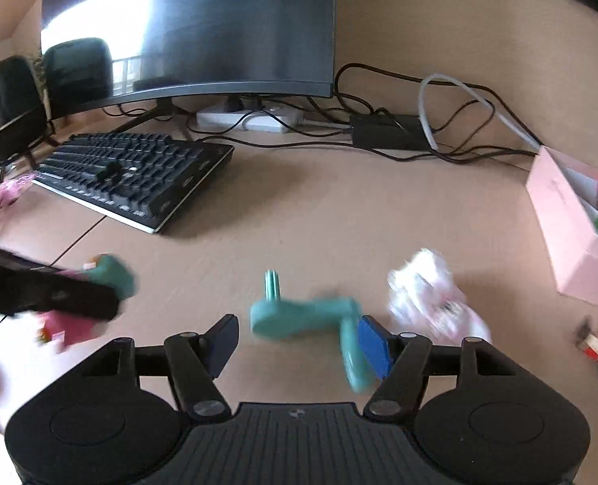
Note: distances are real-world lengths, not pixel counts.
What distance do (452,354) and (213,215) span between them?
254mm

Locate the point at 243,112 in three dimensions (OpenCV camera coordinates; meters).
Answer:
(-0.087, -0.205, 0.449)

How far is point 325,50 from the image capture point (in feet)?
0.909

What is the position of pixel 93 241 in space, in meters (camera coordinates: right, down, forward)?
(-0.222, -0.003, 0.280)

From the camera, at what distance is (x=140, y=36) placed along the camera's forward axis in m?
0.356

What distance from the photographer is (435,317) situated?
0.160m

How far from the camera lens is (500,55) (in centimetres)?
29.3

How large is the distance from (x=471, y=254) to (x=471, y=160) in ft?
0.634

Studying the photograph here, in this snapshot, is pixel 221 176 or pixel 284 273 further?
pixel 221 176

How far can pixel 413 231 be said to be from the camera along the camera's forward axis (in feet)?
0.884

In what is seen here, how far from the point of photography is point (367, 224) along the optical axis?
0.279 metres

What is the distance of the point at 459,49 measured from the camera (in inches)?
12.56

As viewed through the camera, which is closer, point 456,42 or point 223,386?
point 223,386

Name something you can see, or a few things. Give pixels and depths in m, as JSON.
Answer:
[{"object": "curved monitor", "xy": [221, 36], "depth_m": 0.317}, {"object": "teal bent plastic toy", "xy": [305, 314], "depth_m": 0.182}, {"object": "black keyboard", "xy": [133, 176], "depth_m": 0.293}, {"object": "power strip", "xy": [249, 120], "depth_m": 0.446}]

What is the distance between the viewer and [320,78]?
295 millimetres

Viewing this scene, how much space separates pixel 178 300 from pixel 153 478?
0.661 feet

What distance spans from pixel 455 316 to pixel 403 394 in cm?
11.3

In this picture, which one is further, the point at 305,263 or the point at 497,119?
the point at 497,119
